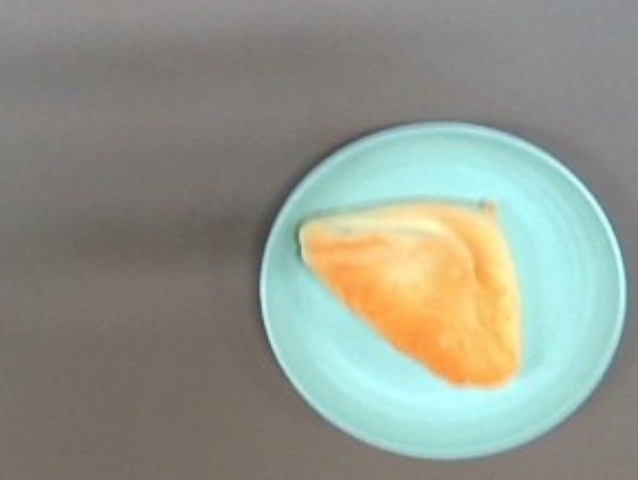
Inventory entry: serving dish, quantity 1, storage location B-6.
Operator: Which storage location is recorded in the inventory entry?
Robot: The recorded storage location is B-6.
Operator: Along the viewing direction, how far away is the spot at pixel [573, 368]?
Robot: 498 millimeters
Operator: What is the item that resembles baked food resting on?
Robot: A round plate
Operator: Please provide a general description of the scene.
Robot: A roughly triangular, golden-brown item resembling a pastry or folded flatbread rests on a round, pale turquoise plate. The plate sits on a plain grey-brown surface, and the left side of the view is otherwise empty.
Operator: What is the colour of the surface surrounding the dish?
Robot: Grey-brown
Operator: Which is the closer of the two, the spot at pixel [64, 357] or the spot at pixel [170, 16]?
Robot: the spot at pixel [170, 16]
